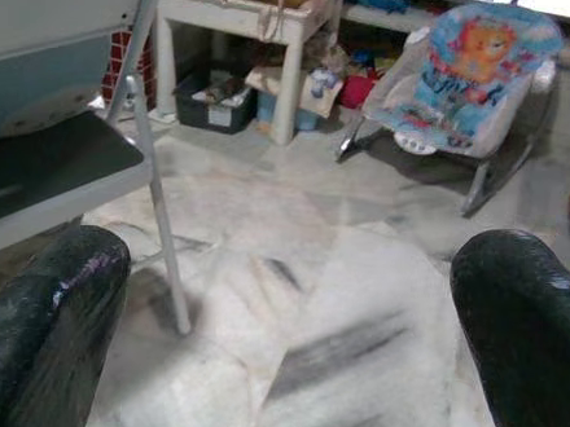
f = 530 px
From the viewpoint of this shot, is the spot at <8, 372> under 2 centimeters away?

no

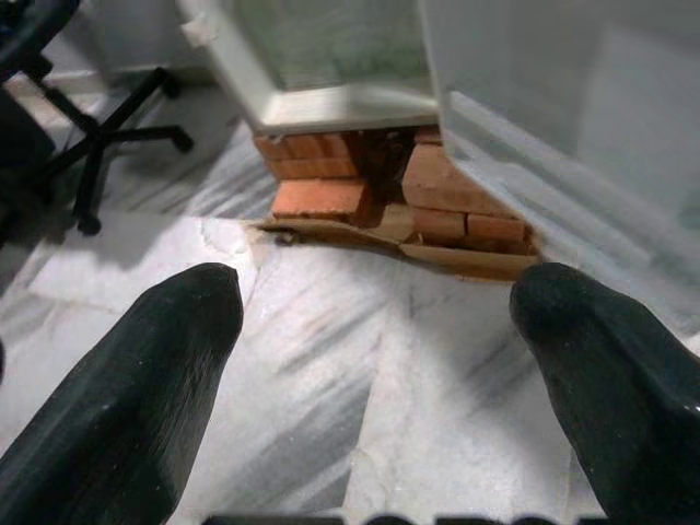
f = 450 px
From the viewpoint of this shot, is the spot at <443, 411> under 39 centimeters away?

no

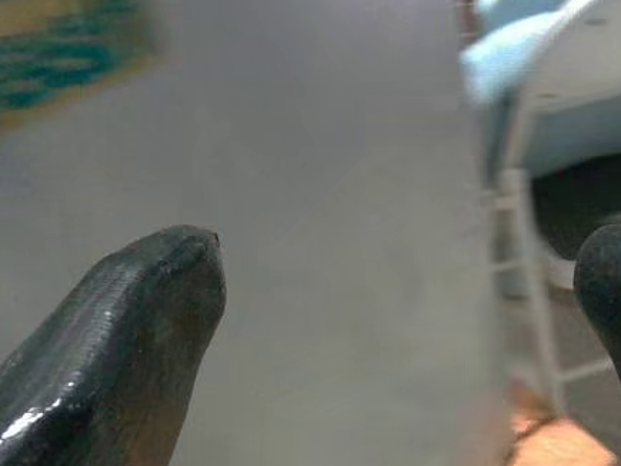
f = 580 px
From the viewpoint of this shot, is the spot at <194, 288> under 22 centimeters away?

yes

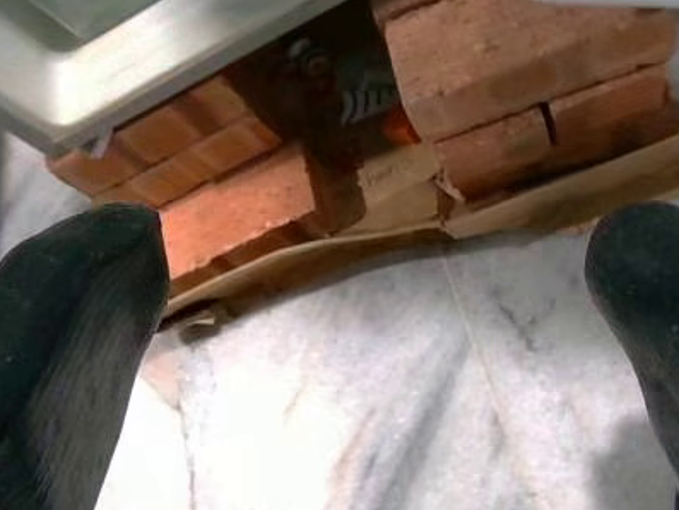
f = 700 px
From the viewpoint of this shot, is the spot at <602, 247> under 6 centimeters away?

no

